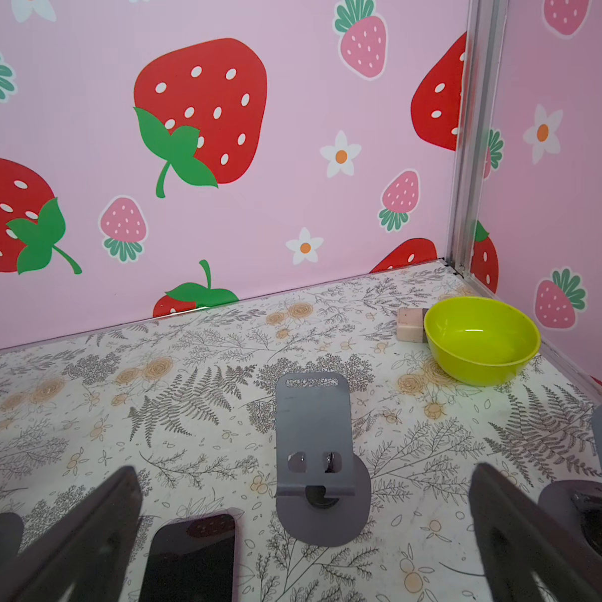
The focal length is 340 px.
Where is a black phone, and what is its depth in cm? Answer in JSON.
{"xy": [188, 573], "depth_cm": 25.7}
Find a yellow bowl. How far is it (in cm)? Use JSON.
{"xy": [482, 337], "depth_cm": 40.7}
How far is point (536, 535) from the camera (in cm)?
6.8
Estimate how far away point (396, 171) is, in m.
0.550
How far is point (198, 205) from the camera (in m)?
0.524
